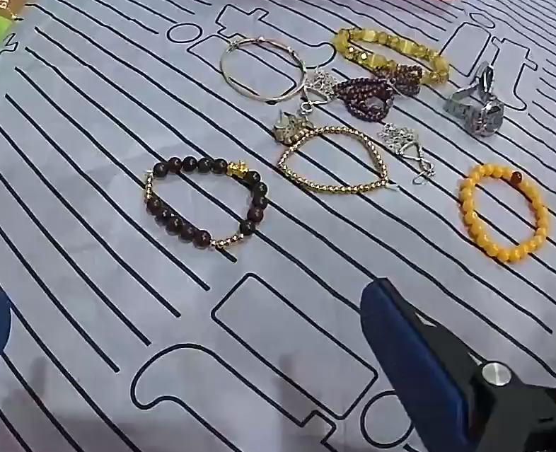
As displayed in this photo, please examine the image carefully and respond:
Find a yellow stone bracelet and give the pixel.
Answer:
(390, 51)

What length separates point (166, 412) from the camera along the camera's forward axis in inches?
6.59

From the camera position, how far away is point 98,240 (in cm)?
20.3

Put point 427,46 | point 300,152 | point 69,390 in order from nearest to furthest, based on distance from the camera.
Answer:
point 69,390 → point 300,152 → point 427,46

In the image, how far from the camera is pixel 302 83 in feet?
0.886

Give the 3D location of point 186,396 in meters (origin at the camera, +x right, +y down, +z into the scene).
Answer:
(-0.035, 0.073, 0.173)

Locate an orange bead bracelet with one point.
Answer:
(504, 211)

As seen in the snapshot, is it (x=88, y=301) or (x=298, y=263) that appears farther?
(x=298, y=263)

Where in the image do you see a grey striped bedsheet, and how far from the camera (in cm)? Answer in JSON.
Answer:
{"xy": [109, 94], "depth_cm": 25.0}

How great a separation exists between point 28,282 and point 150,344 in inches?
2.70

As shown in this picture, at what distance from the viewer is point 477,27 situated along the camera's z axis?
12.94 inches

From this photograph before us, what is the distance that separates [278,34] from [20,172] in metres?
0.203

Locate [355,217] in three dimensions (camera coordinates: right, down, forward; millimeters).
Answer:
(41, -4, 227)

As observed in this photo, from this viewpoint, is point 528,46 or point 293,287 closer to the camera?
point 293,287

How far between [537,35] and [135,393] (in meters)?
0.436

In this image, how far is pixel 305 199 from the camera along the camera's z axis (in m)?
0.229

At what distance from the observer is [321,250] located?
0.705ft

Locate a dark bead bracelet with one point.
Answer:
(207,205)

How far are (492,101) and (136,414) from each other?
0.276 meters

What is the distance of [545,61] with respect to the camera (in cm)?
31.8

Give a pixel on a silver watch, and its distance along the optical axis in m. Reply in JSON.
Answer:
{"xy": [474, 102], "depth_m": 0.284}

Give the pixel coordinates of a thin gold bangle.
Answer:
(263, 69)

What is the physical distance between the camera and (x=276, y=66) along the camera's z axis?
27.8cm
